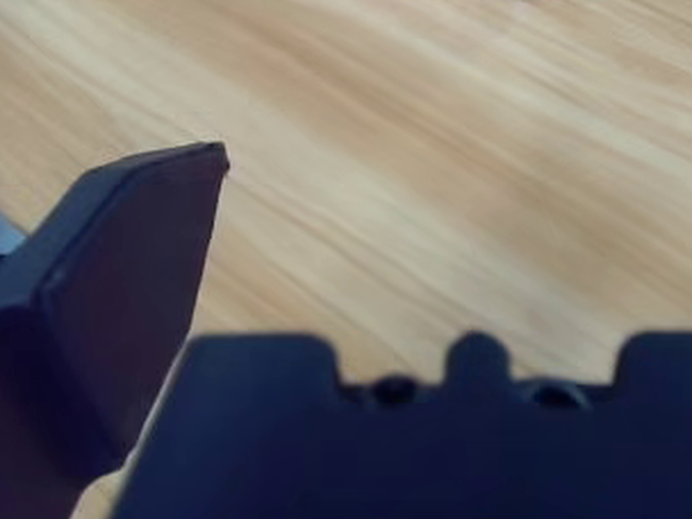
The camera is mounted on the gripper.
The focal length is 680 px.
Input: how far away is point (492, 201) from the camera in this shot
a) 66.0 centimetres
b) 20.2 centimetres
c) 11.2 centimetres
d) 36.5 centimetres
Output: d
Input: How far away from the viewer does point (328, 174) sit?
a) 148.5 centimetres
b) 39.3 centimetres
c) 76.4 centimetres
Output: b
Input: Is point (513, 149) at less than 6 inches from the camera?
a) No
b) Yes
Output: a
